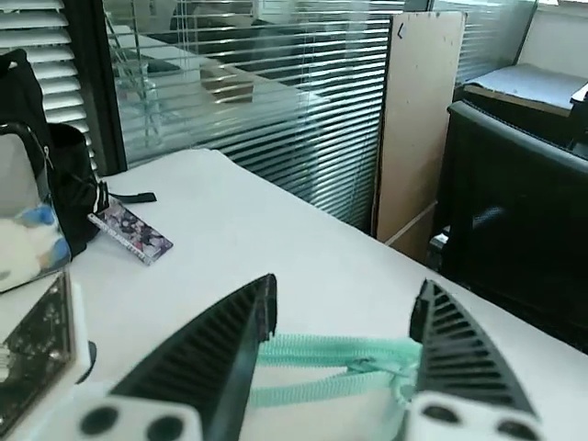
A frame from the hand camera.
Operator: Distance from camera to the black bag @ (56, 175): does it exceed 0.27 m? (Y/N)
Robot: Y
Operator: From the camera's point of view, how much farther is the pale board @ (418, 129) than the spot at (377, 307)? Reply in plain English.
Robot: Approximately 0.713 m.
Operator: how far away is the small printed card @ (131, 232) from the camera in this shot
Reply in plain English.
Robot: 0.527 m from the camera.
